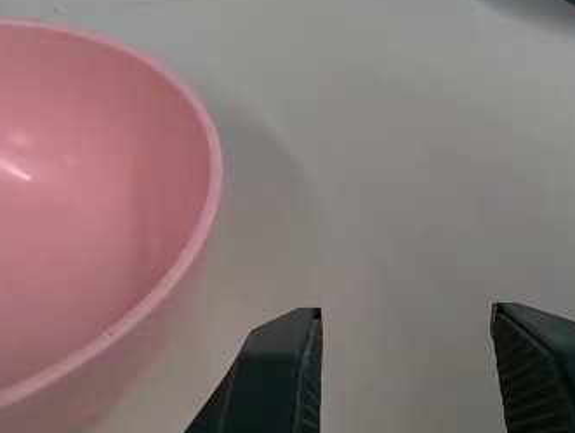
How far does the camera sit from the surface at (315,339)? Looks like 3.5 inches.
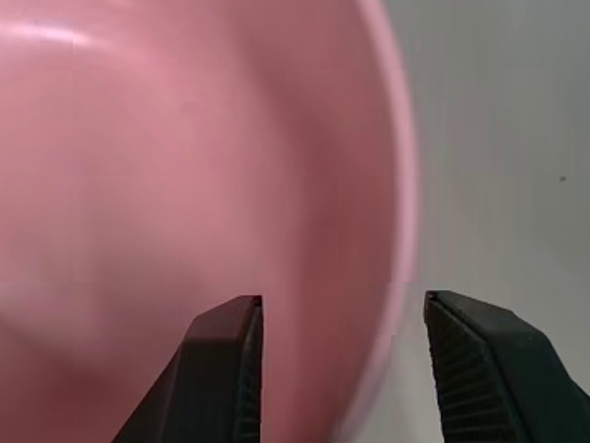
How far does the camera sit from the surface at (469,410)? Looks like 3.1 inches.
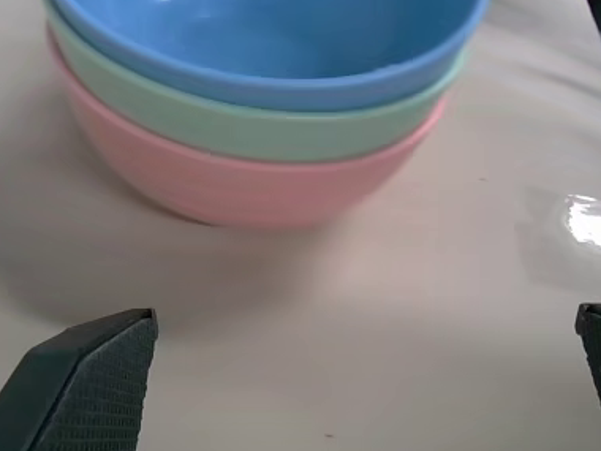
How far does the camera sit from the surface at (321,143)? Looks like 6.9 inches.
